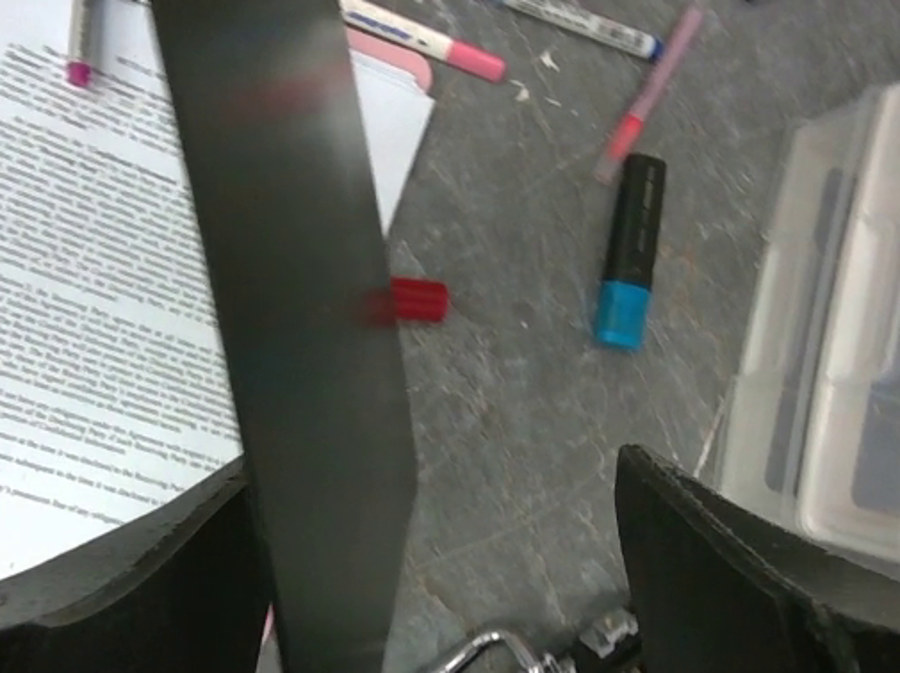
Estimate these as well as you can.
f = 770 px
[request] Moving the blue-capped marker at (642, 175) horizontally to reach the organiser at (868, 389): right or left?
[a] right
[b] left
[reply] [a] right
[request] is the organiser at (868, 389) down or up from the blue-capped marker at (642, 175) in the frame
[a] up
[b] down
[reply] [b] down
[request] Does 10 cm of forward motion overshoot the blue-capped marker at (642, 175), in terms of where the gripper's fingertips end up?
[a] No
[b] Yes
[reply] [a] No
